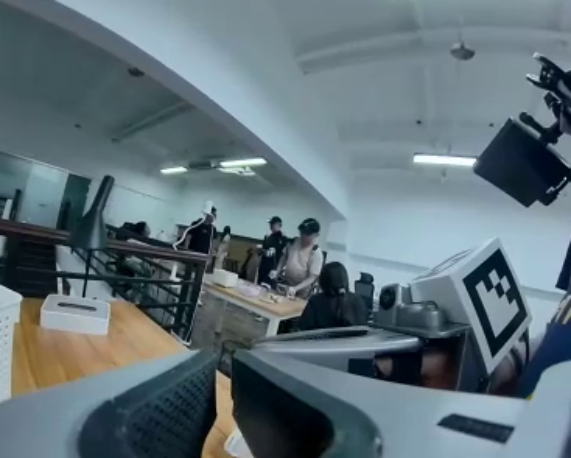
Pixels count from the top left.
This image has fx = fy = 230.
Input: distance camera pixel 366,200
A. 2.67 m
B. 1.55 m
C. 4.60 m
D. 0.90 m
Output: C. 4.60 m
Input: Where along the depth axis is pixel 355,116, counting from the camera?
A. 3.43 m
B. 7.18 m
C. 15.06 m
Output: A. 3.43 m
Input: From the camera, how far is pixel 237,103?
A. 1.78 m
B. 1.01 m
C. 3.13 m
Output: A. 1.78 m
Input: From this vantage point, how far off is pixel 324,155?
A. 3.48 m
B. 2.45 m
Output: A. 3.48 m
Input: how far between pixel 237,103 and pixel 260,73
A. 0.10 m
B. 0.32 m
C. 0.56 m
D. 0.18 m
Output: C. 0.56 m
